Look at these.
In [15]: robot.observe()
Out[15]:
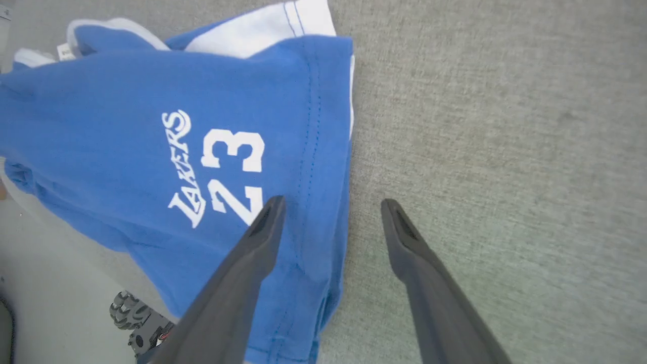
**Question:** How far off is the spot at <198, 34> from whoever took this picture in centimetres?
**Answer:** 13.2 cm.

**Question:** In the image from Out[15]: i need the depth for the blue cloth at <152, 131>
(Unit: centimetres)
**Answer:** 13.6 cm.

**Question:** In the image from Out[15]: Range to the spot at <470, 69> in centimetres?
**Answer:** 9.8 cm.

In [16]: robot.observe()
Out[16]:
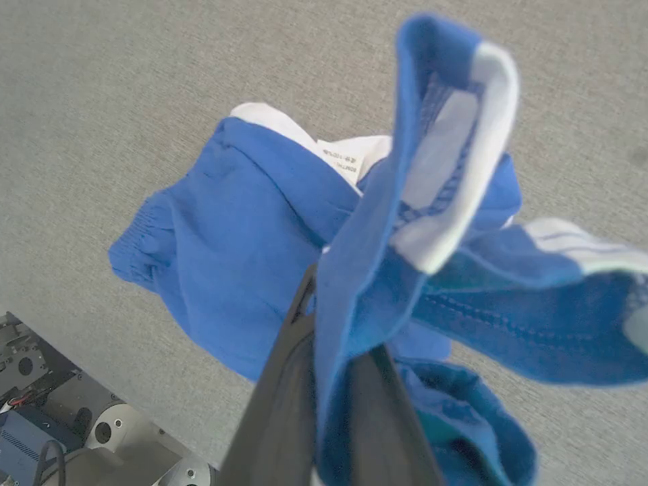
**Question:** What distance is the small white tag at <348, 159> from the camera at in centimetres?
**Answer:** 17.9 cm.

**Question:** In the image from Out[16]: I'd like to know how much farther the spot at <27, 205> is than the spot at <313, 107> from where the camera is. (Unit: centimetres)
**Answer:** 3.0 cm.

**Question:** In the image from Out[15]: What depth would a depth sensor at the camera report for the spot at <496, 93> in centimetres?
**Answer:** 9.5 cm.

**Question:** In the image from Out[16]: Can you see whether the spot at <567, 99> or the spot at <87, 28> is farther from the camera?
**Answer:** The spot at <87, 28>.

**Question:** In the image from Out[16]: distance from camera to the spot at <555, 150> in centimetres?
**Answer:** 18.0 cm.

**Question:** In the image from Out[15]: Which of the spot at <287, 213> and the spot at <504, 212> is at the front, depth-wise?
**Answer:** The spot at <504, 212>.

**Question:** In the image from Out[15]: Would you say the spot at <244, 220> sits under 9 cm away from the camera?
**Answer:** Nope.

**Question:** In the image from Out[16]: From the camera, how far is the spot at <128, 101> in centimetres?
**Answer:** 21.7 cm.

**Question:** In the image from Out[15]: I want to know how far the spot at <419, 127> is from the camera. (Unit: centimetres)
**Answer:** 10.5 cm.

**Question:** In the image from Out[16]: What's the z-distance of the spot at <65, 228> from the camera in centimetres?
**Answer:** 22.2 cm.

